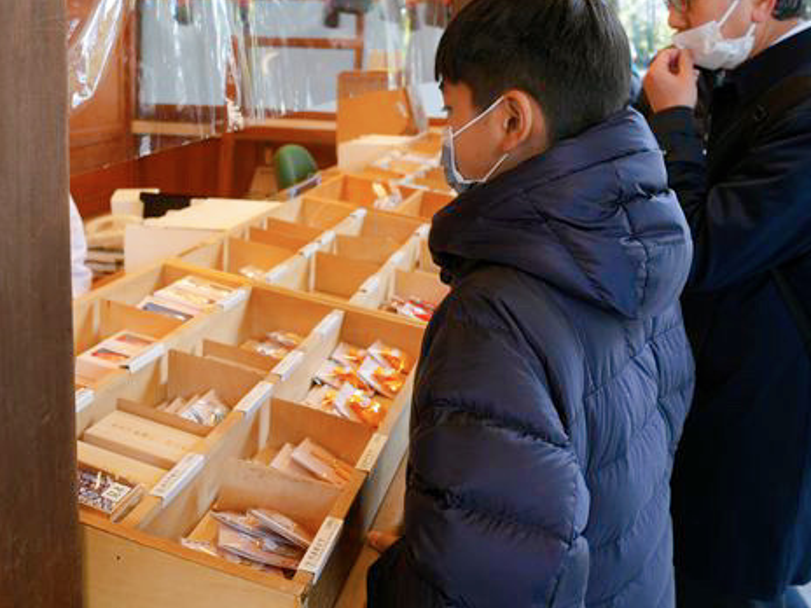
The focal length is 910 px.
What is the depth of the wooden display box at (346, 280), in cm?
287.7
